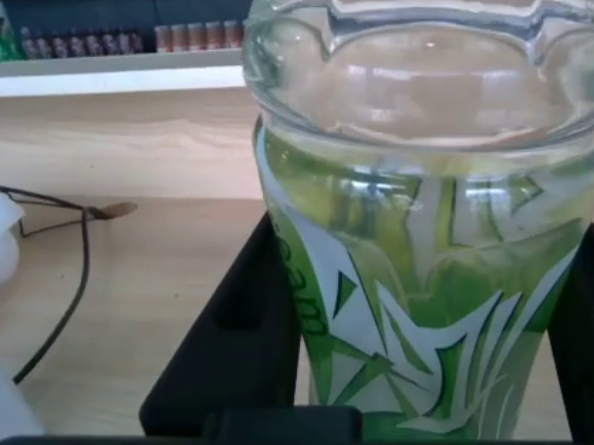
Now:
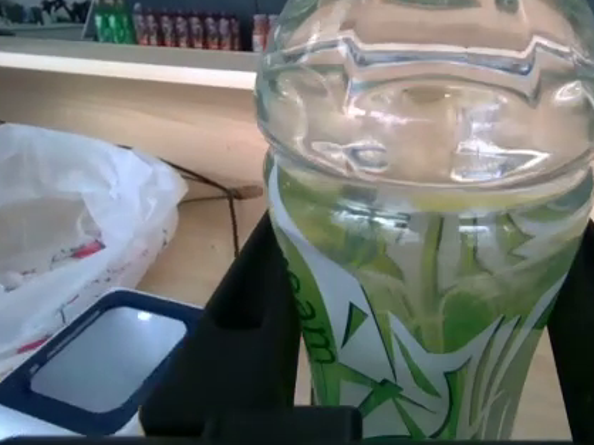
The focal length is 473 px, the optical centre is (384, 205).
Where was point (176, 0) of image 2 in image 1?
[68, 20]
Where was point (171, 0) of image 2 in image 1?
[62, 21]
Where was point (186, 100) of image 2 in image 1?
[34, 119]
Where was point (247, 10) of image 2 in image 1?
[148, 23]
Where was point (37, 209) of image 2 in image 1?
out of view
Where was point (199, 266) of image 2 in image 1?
[37, 300]
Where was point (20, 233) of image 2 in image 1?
out of view
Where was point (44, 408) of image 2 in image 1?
out of view
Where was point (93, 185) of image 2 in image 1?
out of view
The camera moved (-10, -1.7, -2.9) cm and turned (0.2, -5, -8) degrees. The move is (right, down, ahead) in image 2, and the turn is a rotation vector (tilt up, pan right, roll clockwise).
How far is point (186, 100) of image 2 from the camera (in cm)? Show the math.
In image 1: (34, 119)
Lens distortion: small
Without the rotation = (34, 119) rotated by (-0.2, 5, 8) degrees = (108, 83)
Parallax in x = 108 - 186 = -78 px
Pixels from centre = 108 - 384 = -276 px
Depth = (focal length · move right - pixels from centre · move ahead) / parallax = (473 · (-10) - (-276) · (-2.9)) / (-78) = (-4730 - 800.4) / (-78) = -5530.4 / (-78) = 70.9 cm
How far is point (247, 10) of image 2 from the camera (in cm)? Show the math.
In image 1: (148, 23)
Lens distortion: small
Without the rotation = (148, 23) rotated by (-0.2, 5, 8) degrees = (224, 4)
Parallax in x = 224 - 247 = -23 px
Pixels from centre = 224 - 384 = -160 px
Depth = (focal length · move right - pixels from centre · move ahead) / parallax = (473 · (-10) - (-160) · (-2.9)) / (-23) = (-4730 - 464) / (-23) = -5194 / (-23) = 225.8 cm
